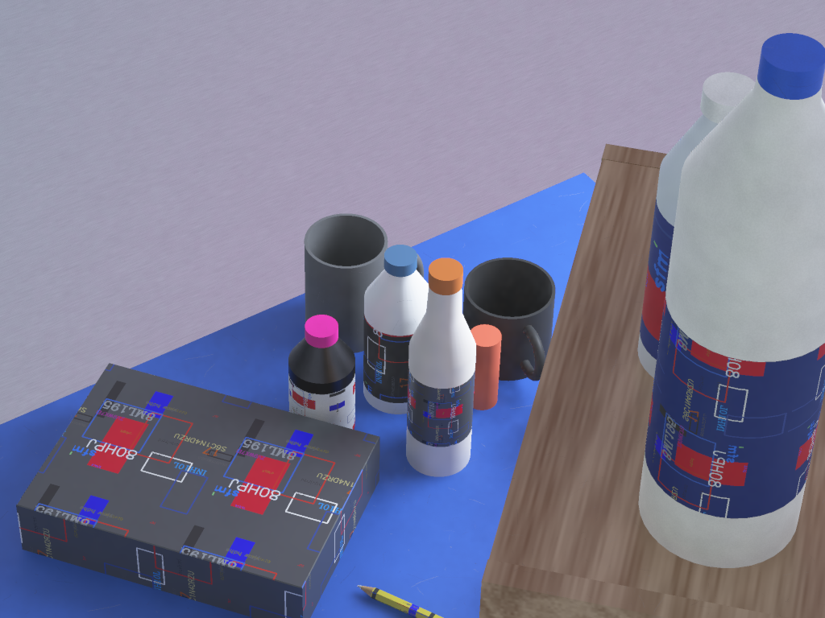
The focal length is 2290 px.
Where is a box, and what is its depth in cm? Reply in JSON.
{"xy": [201, 495], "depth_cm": 201.1}
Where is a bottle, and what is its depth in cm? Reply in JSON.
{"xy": [441, 378], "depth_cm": 202.7}
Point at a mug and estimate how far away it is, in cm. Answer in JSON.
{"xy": [343, 270], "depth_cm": 215.7}
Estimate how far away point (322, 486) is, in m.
2.02
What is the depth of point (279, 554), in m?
1.96
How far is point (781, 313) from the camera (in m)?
1.10
